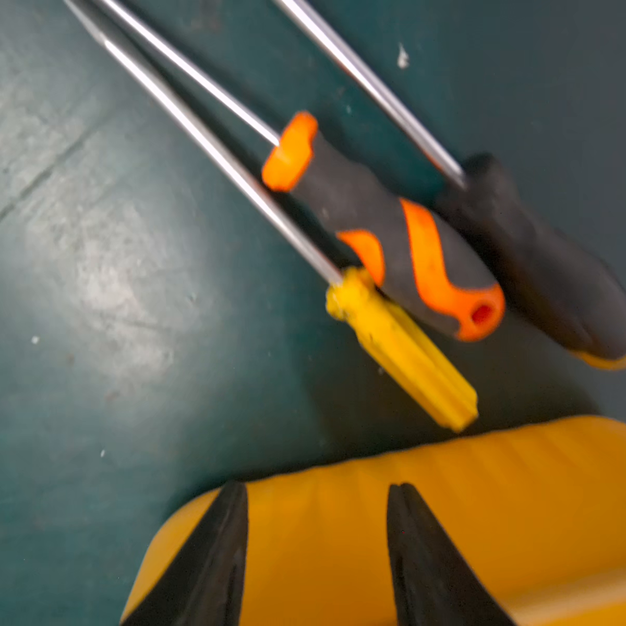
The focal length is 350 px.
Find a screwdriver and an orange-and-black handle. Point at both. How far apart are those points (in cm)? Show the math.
Screwdriver: at (562, 285), depth ≈ 11.1 cm
Orange-and-black handle: at (426, 268), depth ≈ 9.8 cm
Offset in the image plane ≈ 4.7 cm
Depth offset = 11.1 − 9.8 = 1.3 cm
Straight-line distance = √(offset in the image plane² + depth offset²) = √(4.7² + 1.3²) = 4.9 cm
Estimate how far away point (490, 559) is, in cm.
10.2
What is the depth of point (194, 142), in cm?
10.5
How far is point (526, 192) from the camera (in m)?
0.126
